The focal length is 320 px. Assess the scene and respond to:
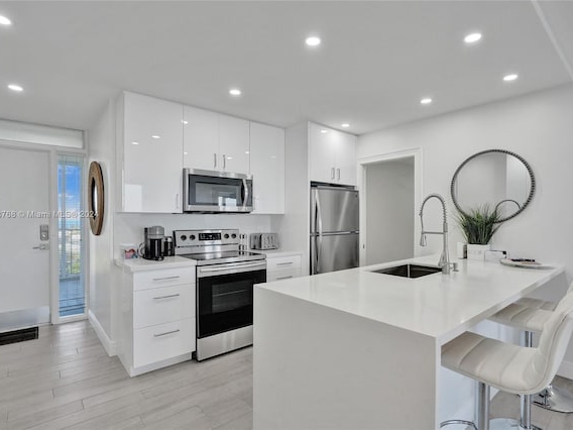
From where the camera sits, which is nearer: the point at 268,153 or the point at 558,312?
the point at 558,312

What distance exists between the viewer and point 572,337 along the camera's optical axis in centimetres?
257

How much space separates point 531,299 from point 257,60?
2538 mm

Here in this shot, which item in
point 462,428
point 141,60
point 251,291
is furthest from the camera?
point 251,291

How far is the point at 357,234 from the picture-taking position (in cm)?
410

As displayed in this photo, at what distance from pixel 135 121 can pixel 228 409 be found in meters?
2.40

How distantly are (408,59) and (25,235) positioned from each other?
14.5ft

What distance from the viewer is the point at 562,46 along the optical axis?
85.6 inches

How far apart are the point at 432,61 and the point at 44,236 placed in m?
4.47

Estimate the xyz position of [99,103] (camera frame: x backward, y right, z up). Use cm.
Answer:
(-317, -182, 108)

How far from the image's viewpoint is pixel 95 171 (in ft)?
11.3

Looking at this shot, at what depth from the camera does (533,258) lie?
275 centimetres

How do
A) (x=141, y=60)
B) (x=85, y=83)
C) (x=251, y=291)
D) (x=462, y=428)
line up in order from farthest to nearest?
(x=251, y=291), (x=85, y=83), (x=141, y=60), (x=462, y=428)

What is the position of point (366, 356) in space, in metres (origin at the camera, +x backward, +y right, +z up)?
(-1.24, 0.31, -0.54)

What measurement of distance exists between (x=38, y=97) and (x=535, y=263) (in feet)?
14.8

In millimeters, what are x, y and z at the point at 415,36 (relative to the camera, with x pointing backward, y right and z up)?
(-1922, 772, 1067)

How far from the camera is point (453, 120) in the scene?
3.29 meters

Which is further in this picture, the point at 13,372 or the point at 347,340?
the point at 13,372

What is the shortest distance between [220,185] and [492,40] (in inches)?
98.9

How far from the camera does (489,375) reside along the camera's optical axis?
124 centimetres

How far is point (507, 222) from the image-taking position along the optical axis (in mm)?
2907

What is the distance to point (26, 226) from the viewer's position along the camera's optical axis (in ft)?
12.6

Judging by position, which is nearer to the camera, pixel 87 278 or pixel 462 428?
pixel 462 428
